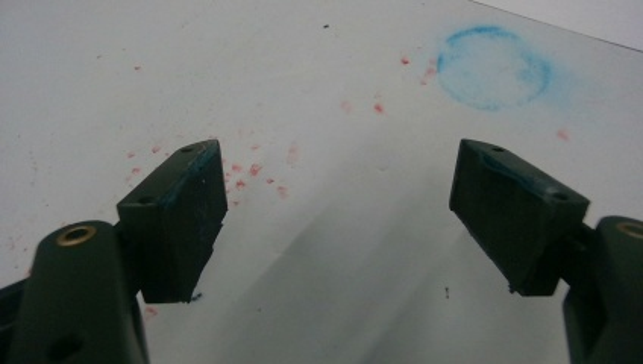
Operator: I want to know how far the point at (x=20, y=193) is from the point at (x=367, y=317).
a: 16.8 centimeters
b: 32.0 centimeters
c: 8.8 centimeters
d: 4.6 centimeters
Robot: a
Operator: Figure out whether the point at (x=419, y=140) or the point at (x=200, y=205) is nearer the camera.
a: the point at (x=419, y=140)
b: the point at (x=200, y=205)
Robot: b
Operator: Check whether the distance from the camera to the point at (x=335, y=319) is below 4 centimeters.
a: No
b: Yes
Robot: a
